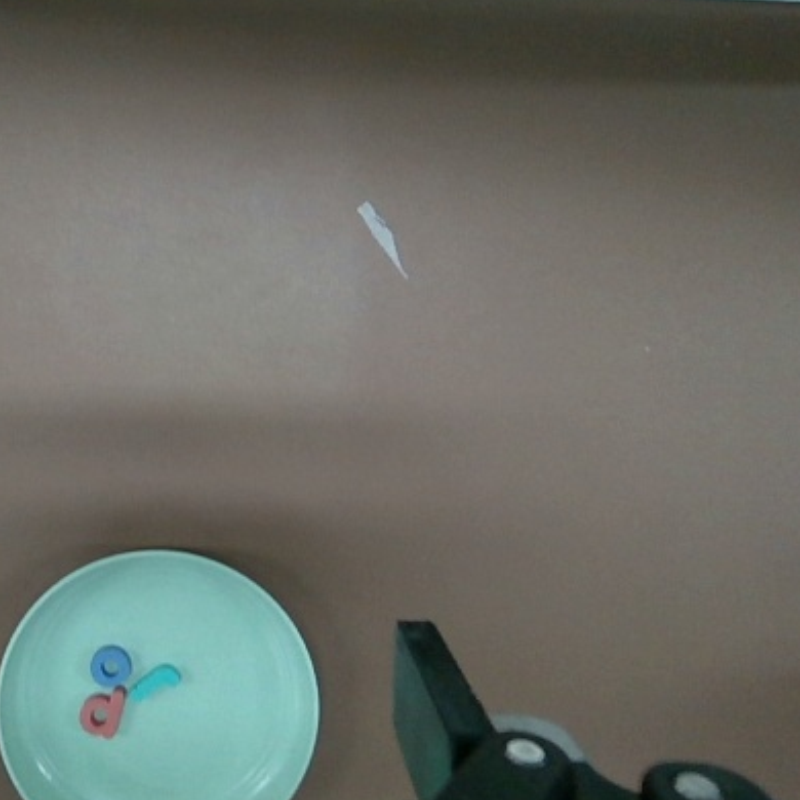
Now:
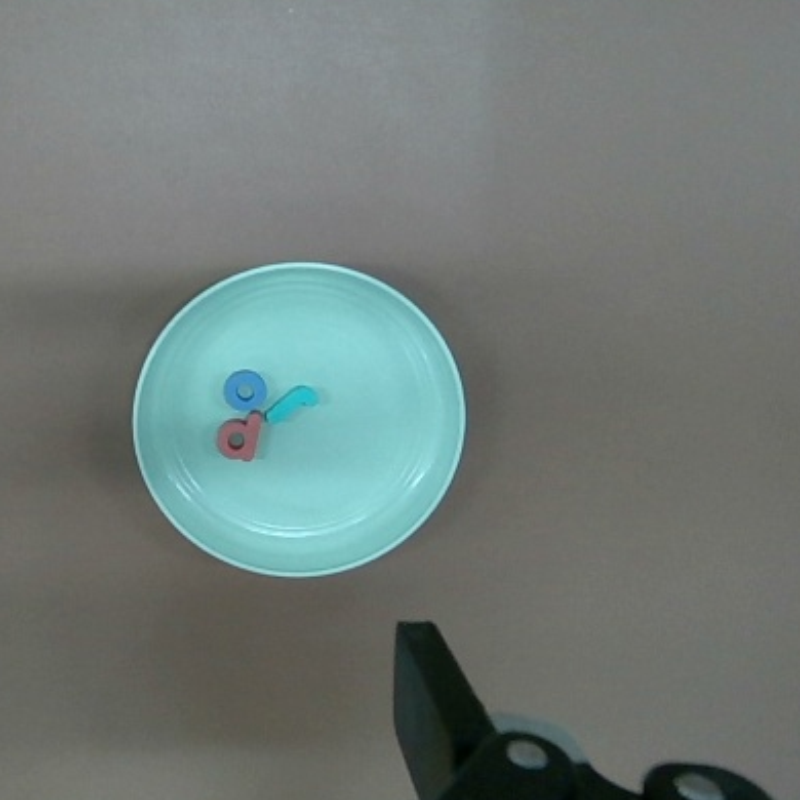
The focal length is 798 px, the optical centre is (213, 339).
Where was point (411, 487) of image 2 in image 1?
[268, 775]
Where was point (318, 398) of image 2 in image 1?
[181, 678]
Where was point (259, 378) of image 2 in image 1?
[125, 654]
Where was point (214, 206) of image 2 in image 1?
[92, 487]
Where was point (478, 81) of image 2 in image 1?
[338, 390]
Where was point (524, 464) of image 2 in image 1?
[382, 755]
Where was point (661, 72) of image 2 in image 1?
[500, 393]
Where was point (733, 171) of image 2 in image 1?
[568, 483]
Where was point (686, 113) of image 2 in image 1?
[523, 430]
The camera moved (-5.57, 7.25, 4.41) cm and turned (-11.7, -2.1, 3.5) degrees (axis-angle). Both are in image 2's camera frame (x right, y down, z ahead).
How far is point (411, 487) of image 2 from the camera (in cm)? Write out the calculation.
Same point in image 1: (268, 775)
Lens distortion: small
Without the rotation = (268, 775) rotated by (11.7, 2.1, -3.5) degrees = (312, 579)
Disparity in x = 312 − 411 = -99 px
Pixels from centre = 312 − 213 = 99 px
Depth = (focal length × move right − pixels from centre × move ahead) / disparity = (798 × (-5.57) − 99 × 4.41) / (-99) = (-4444.86 − 436.59) / (-99) = -4881.45 / (-99) = 49.3 cm
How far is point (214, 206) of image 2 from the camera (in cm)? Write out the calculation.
Same point in image 1: (92, 487)
Lens distortion: small
Without the rotation = (92, 487) rotated by (11.7, 2.1, -3.5) degrees = (128, 328)
Disparity in y = 328 − 206 = 122 px
Pixels from centre = 328 − 339 = -11 px
Depth = (focal length × move down − pixels from centre × move ahead) / disparity = (798 × 7.25 − (-11) × 4.41) / 122 = (5785.5 − (-48.51)) / 122 = 5834.01 / 122 = 47.8 cm
